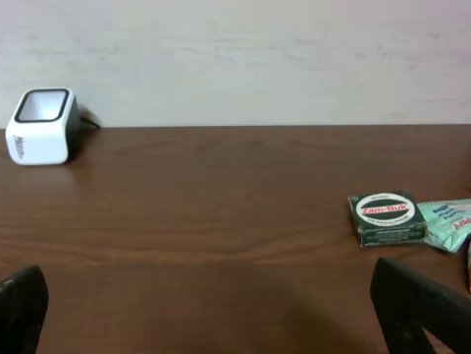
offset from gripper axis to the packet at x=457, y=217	Right 10.6 in / down 4.3 in.
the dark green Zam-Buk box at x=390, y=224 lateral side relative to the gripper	Right.
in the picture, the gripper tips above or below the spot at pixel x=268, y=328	Above.
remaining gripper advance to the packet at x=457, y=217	8.6 in.
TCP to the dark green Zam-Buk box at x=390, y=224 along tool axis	8.2 in.
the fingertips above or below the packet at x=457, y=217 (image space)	Below.
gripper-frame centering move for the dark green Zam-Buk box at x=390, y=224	Right 7.6 in / down 4.4 in.
